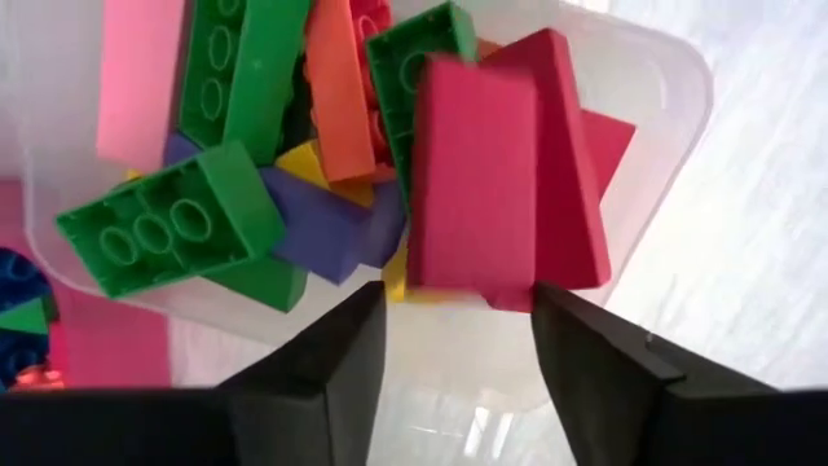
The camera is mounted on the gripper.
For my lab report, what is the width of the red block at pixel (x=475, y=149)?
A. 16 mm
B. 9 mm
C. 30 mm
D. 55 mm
C
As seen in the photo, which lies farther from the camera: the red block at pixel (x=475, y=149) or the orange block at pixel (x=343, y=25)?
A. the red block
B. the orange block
B
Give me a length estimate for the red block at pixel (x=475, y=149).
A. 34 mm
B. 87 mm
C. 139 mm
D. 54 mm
D
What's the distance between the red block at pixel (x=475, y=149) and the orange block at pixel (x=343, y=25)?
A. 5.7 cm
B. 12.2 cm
A
